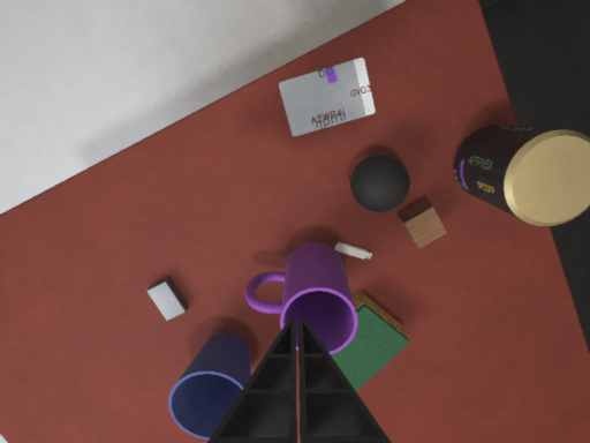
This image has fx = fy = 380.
From the camera's point of view, which is nearer: the card located at column 327, row 97 or the can located at column 527, row 171? the can
Q: distance between the mug located at column 316, row 306 and the cube located at column 422, row 223? 5.5 inches
Distance of the cube located at column 422, row 223 from the lens? 14.8 inches
Out of the cup located at column 210, row 391 and the ball located at column 379, row 182, which one is the farther away? the cup
Where along the depth axis is the mug located at column 316, row 306, counting from the camera? 15.9 inches
The sponge located at column 370, row 343 or the spot at column 403, row 174, which one's closer? the spot at column 403, row 174
Checking: how far is the plug located at column 353, row 250 from my camera right now? 16.2 inches
The cup located at column 210, row 391 to the plug located at column 353, row 250, how far? 9.1 inches
